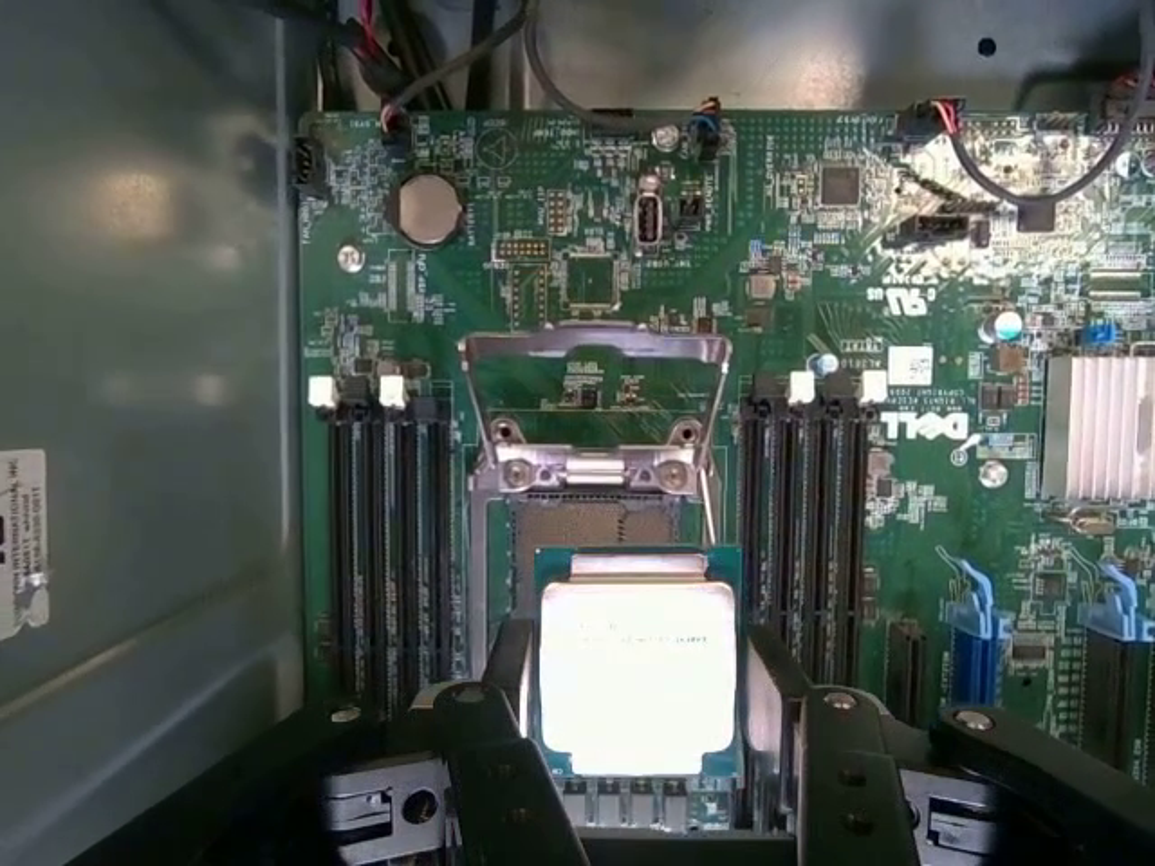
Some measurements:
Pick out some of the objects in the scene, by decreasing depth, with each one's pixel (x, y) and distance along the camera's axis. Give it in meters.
- black memory slot: [406, 569], 0.217 m
- black memory slot: [437, 513], 0.215 m
- black memory slot: [361, 471], 0.214 m
- black memory slot: [845, 625], 0.214 m
- black memory slot: [374, 437], 0.212 m
- black memory slot: [341, 437], 0.212 m
- green motherboard: [917, 401], 0.212 m
- black memory slot: [785, 497], 0.212 m
- metal CPU socket bracket: [508, 466], 0.211 m
- black memory slot: [820, 457], 0.210 m
- black memory slot: [755, 426], 0.209 m
- black memory slot: [1114, 672], 0.207 m
- blue connector: [1096, 332], 0.202 m
- blue connector: [1116, 616], 0.201 m
- blue connector: [980, 632], 0.200 m
- silver heatsink: [1099, 412], 0.199 m

